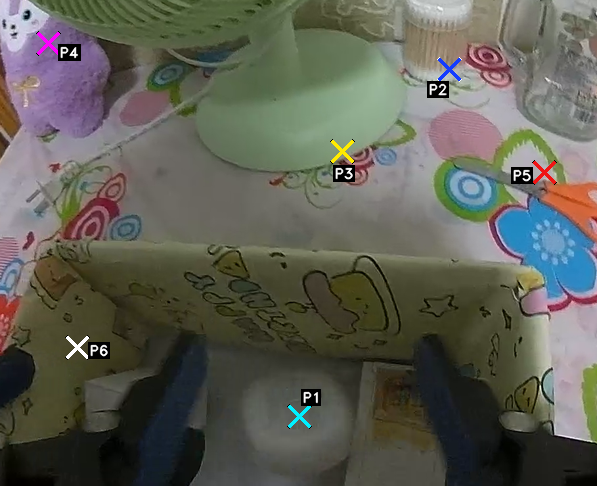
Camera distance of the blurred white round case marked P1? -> The camera is separated from the blurred white round case marked P1 by 187 mm.
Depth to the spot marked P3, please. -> The distance between the lens and the spot marked P3 is 280 mm.
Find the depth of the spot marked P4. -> In this image, the depth of the spot marked P4 is roughly 282 mm.
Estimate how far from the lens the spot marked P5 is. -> The spot marked P5 lies at roughly 249 mm from the camera.
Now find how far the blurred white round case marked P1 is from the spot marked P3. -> A string stretched from the spot marked P3 to the blurred white round case marked P1 would measure 179 mm.
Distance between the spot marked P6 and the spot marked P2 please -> Measured in 3D, the distance from the spot marked P6 to the spot marked P2 is 331 mm.
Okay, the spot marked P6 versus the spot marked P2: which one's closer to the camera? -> Of the spot marked P6 and the spot marked P2, the camera is closer to the spot marked P6.
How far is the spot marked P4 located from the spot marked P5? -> As the crow flies, the spot marked P4 to the spot marked P5 is 425 mm.
